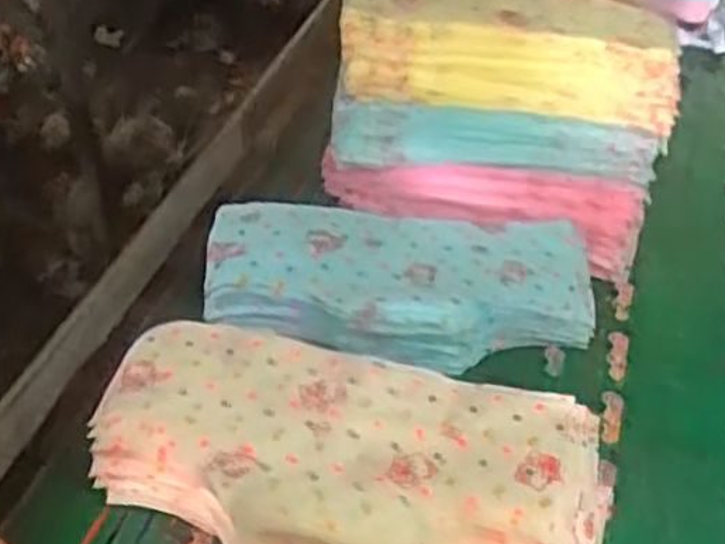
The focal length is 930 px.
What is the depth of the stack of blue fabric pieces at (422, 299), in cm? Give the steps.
Edge pixels: (204, 278), (594, 306)
Physical size ≈ 32.4 cm
Apparent size = √((594 − 204)² + (306 − 278)²) = 391 px
Distance from the camera = focal length × physical size ÷ apparent size = 930 × 32.4 ÷ 391 = 77.1 cm
